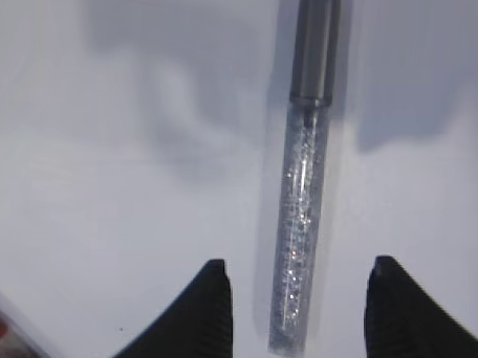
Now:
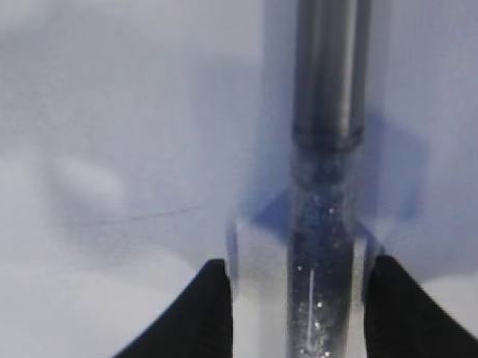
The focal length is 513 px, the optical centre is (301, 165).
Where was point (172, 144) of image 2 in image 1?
[213, 107]
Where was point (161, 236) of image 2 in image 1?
[198, 172]
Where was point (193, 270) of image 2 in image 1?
[216, 199]
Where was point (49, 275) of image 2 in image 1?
[115, 200]
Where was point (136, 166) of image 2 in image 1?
[188, 121]
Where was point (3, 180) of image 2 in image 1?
[98, 127]
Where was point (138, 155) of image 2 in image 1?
[190, 114]
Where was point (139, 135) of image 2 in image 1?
[193, 100]
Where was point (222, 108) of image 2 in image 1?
[248, 85]
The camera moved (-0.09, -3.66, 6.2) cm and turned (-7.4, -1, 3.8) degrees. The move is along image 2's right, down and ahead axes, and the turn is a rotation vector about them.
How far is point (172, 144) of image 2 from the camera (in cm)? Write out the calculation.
Same point in image 1: (213, 107)
Lens distortion: small
With the camera's turn undone = (213, 107) rotated by (7.4, 1, -3.8) degrees = (214, 45)
Disparity in y = 45 - 144 = -99 px
Pixels from centre = 45 - 165 = -120 px
Depth = (focal length * move down - pixels from centre * move ahead) / disparity = (513 * (-3.66) - (-120) * 6.2) / (-99) = (-1877.58 - (-744)) / (-99) = -1133.58 / (-99) = 11.5 cm
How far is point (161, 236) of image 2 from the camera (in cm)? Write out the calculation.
Same point in image 1: (198, 172)
Lens distortion: small
With the camera's turn undone = (198, 172) rotated by (7.4, 1, -3.8) degrees = (205, 112)
Disparity in y = 112 - 236 = -124 px
Pixels from centre = 112 - 165 = -53 px
Depth = (focal length * move down - pixels from centre * move ahead) / disparity = (513 * (-3.66) - (-53) * 6.2) / (-124) = (-1877.58 - (-328.6)) / (-124) = -1548.98 / (-124) = 12.5 cm
